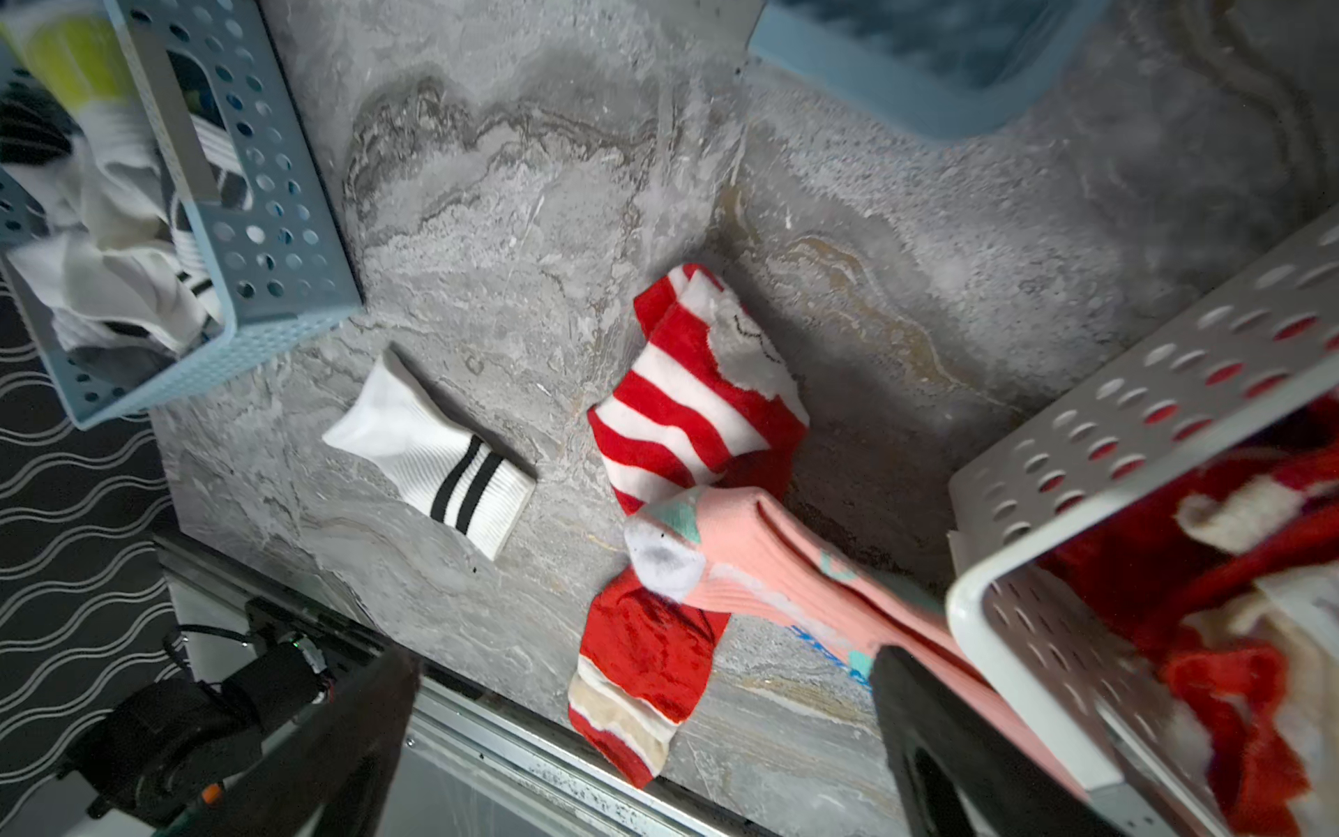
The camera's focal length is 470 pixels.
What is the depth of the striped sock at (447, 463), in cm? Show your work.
Physical span ≈ 13.9 cm
Edge pixels: (358, 397), (518, 515)
Span in the image = √((518 − 358)² + (515 − 397)²) = 199 px
Distance from the camera = focal length × physical span / span in the image = 470 × 13.9 / 199 = 32.8 cm
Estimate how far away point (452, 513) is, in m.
0.313
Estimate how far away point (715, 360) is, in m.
0.193
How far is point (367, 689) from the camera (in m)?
0.081
